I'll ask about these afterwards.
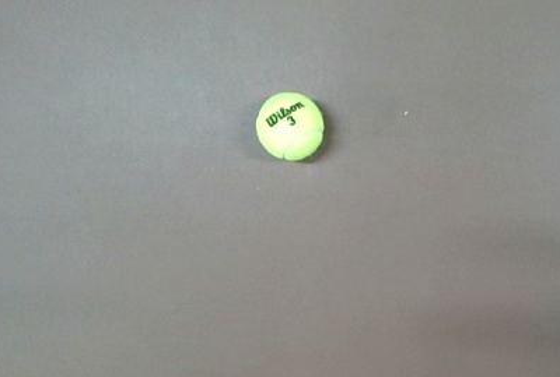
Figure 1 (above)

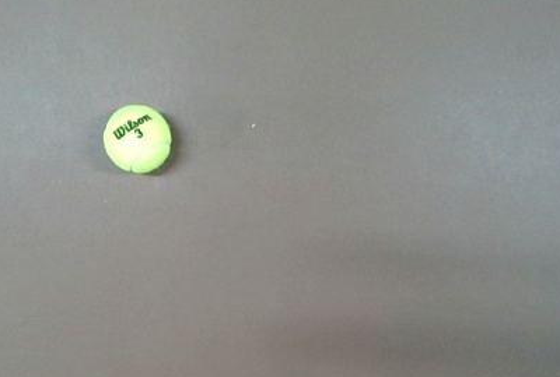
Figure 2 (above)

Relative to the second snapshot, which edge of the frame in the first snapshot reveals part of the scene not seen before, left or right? Left.
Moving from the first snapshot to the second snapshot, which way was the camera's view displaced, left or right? Right.
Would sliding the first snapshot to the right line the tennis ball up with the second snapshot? No.
